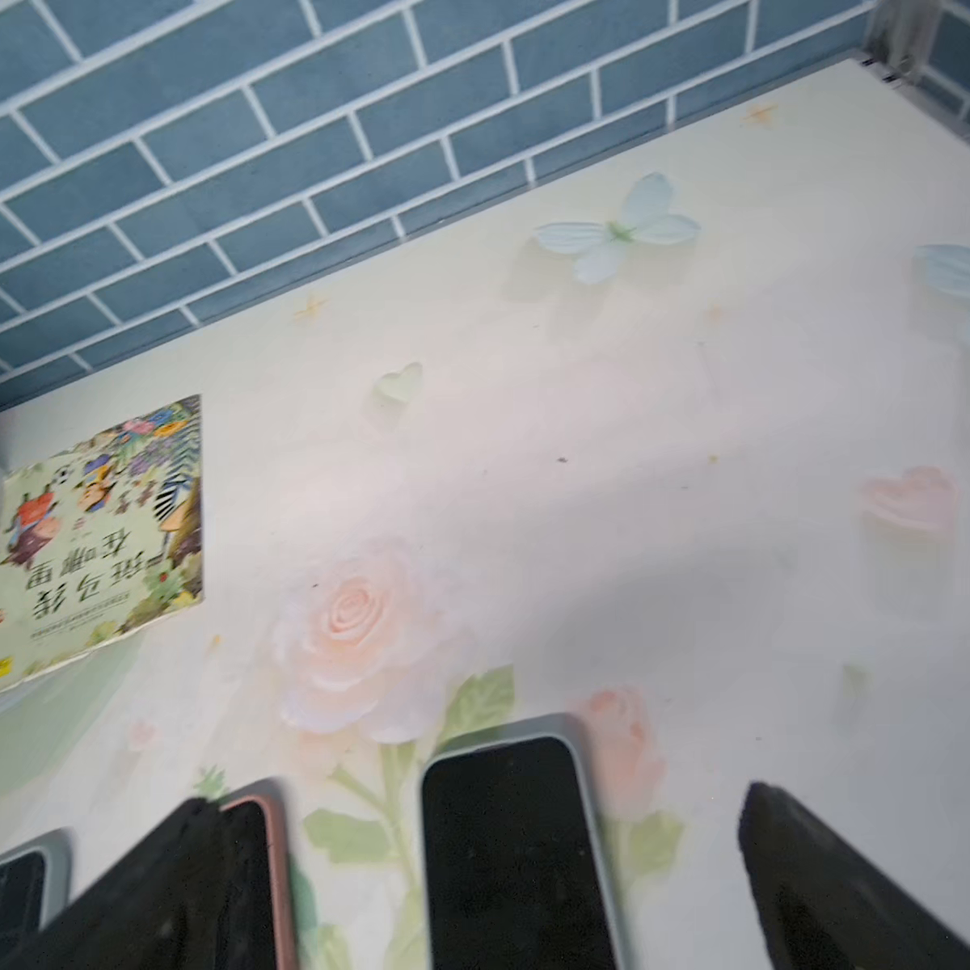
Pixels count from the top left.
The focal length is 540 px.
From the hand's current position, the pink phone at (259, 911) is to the left.
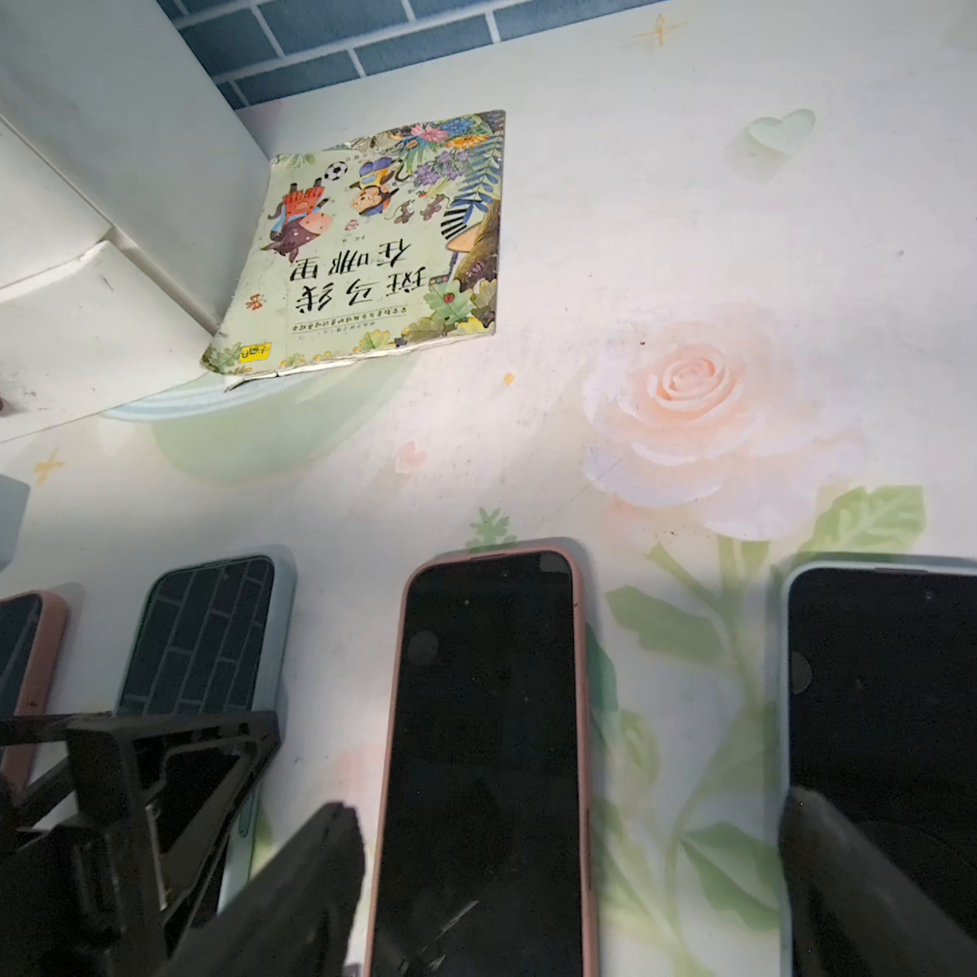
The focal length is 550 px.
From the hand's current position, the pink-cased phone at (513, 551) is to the left.
